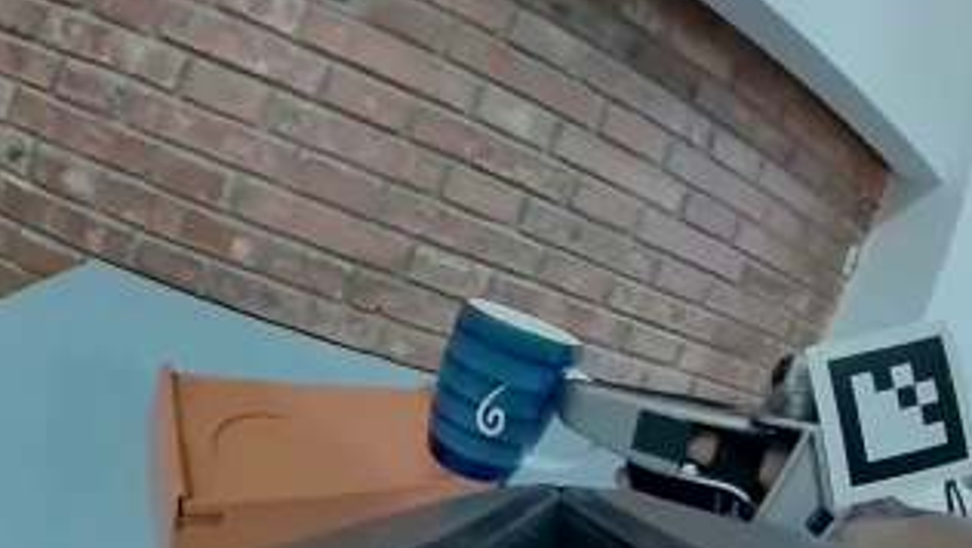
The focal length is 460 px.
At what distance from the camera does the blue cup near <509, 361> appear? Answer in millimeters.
235 mm
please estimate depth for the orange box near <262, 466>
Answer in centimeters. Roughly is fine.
24 cm
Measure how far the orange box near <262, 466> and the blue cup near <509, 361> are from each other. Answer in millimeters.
162 mm
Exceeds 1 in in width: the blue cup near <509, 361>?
yep
